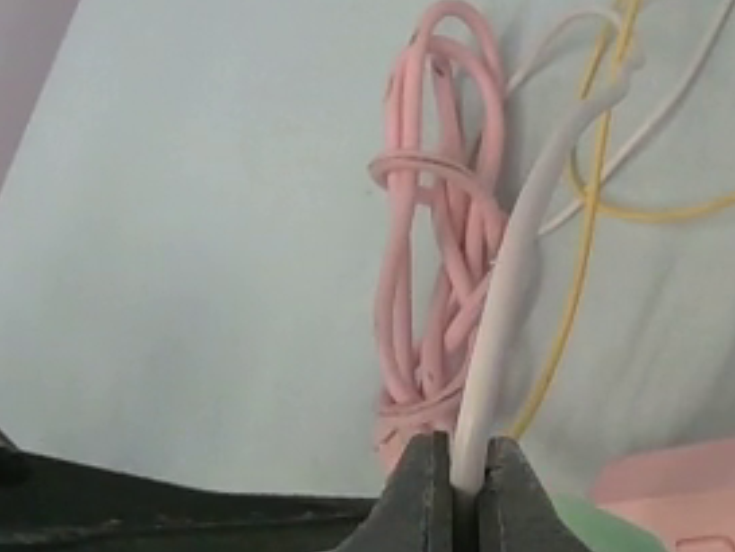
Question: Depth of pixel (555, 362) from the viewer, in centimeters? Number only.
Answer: 39.5

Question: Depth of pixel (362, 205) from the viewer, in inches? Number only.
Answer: 19.1

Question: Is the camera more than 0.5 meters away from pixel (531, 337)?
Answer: No

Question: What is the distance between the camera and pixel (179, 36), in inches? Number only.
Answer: 24.5

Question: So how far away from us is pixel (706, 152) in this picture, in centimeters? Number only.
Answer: 37.5

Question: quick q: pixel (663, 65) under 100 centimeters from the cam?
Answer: Yes

